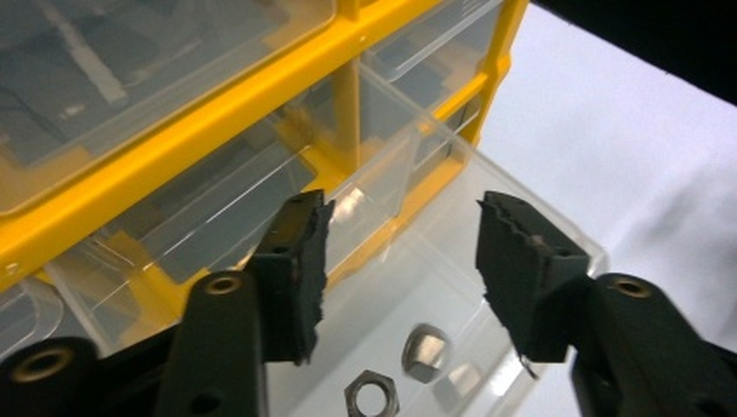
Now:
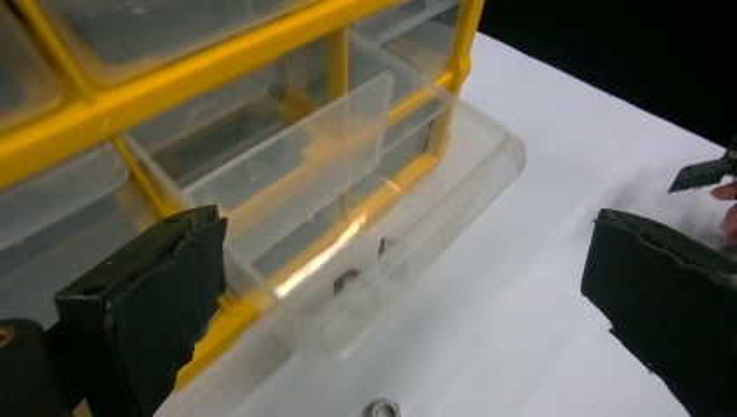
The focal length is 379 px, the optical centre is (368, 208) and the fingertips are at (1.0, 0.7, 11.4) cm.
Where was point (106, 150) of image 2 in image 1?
[21, 297]
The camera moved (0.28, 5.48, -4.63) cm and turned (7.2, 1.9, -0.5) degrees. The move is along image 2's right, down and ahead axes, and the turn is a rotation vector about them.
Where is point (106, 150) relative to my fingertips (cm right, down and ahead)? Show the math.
In image 1: (21, 297)
Lens distortion: small
With the camera's turn undone = (21, 297) rotated by (-7.2, -1.9, 0.5) degrees = (-18, 350)
Shift in y = 350 - 150 = 200 px
Pixels from centre = 350 - 208 = 142 px
Depth = (focal length * move down - pixels from centre * move ahead) / shift = (379 * 5.48 - 142 * (-4.63)) / 200 = (2076.92 - (-657.46)) / 200 = 2734.38 / 200 = 13.7 cm
Right of the camera = (x - centre x) * depth / focal length = (106 - 368) * 13.7 / 379 = -9.5 cm
Down from the camera = (y - centre y) * depth / focal length = (150 - 208) * 13.7 / 379 = -2.1 cm
From the fingertips = (right, down, depth) - fingertips = (-9.5, -2.1, 13.7) - (1.0, 0.7, 11.4) = (-10.5, -2.8, 2.3) cm
Would closing now pinch that exact spot? no
